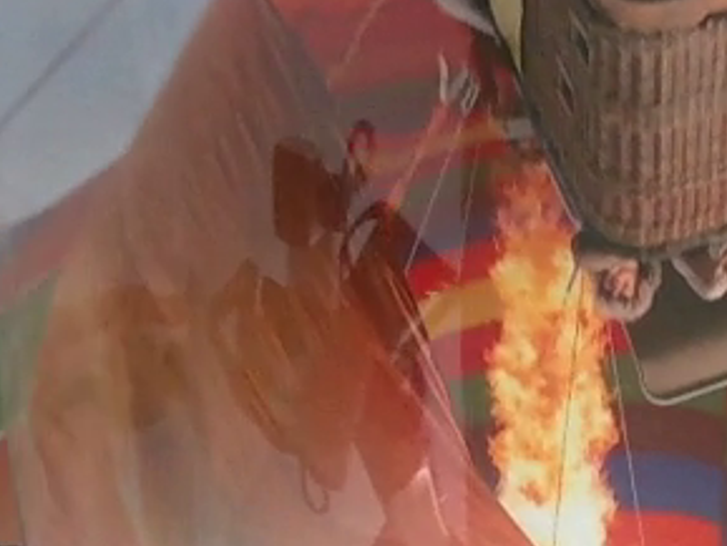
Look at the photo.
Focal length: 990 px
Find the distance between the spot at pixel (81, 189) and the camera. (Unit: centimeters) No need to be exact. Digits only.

16

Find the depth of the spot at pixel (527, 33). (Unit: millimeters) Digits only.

164

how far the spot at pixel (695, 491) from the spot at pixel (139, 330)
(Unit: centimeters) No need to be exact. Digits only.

10

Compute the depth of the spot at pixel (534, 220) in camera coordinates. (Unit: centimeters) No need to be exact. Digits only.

17

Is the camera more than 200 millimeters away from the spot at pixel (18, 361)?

No

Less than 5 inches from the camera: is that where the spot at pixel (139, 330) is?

No

